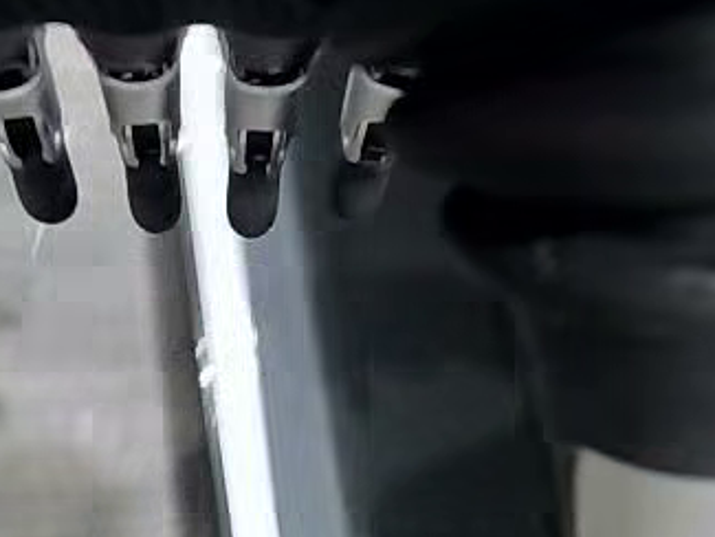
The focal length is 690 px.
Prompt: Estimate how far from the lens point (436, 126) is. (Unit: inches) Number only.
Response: 3

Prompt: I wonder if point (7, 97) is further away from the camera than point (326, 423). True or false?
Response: False

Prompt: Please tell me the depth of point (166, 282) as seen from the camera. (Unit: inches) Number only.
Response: 27

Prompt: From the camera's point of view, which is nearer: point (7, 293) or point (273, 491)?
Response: point (273, 491)

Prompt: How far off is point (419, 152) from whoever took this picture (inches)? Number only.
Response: 3

